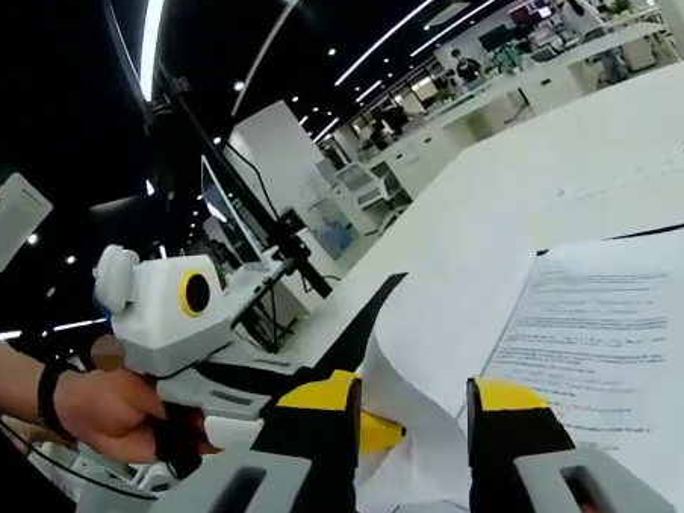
Operator: Identify the one closer to the camera: the point at <235, 309> or the point at <162, 295>.
Robot: point at <162, 295>
Operator: How far is the point at <433, 164> from where the picture was taken, in meters? Number only.
Robot: 2.545
Operator: Distance between the point at <649, 288> and the point at <235, 309> please
Use meters. Number only.
Robot: 0.603
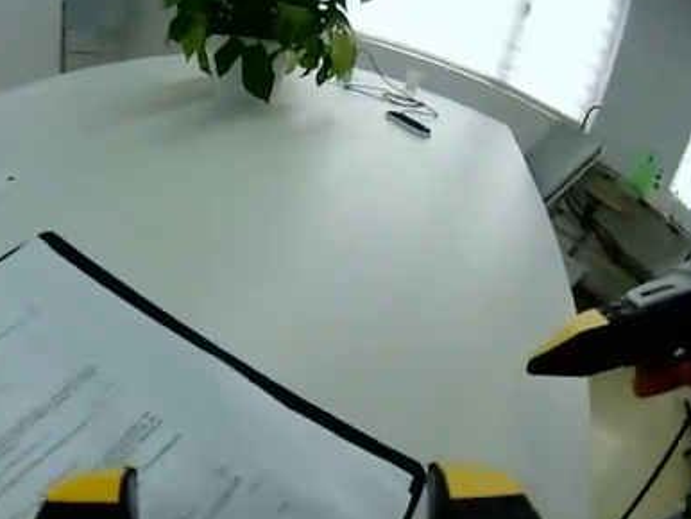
Operator: Identify the one closer to the camera: the point at <8, 183> or the point at <165, 287>.
Robot: point at <165, 287>
Operator: How far is the point at <307, 92> from where the picture was taken, in meters? Number only.
Robot: 0.840
Operator: Distance between the point at <307, 92> and the point at <469, 9> please
Use meters. Number only.
Robot: 1.589
